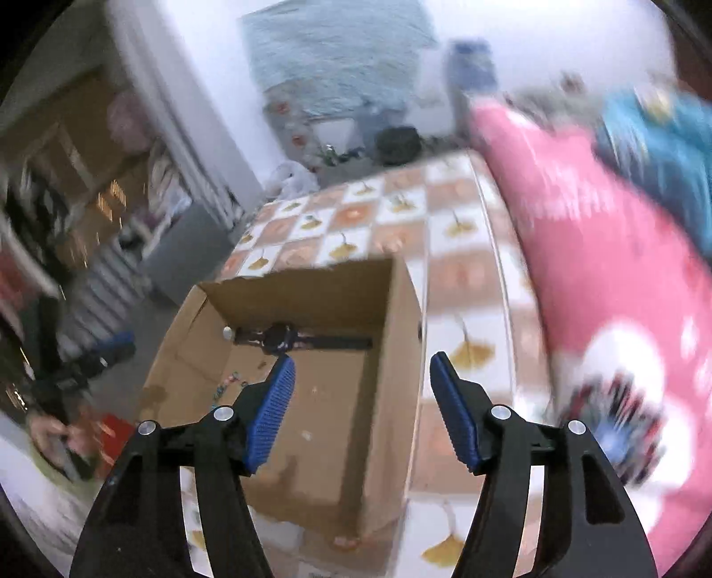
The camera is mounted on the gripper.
How far from the camera would you say point 483,265 is?
=> About 32cm.
Give me the depth of point 556,367.
=> I'd say 22cm.
How far does the camera sit from point 289,172?
=> Roughly 178cm from the viewpoint.
Distance from camera: which is greater, point 462,85 or point 431,118?
=> Point 431,118 is further away.
Estimate how far from the lens point 161,188 is.
=> 150cm from the camera.
How far is point 293,426 from me, looking through this camera?
=> It's 28cm away.
What is the true 3D distance from point 556,367 to point 431,118?
=> Just about 201cm.
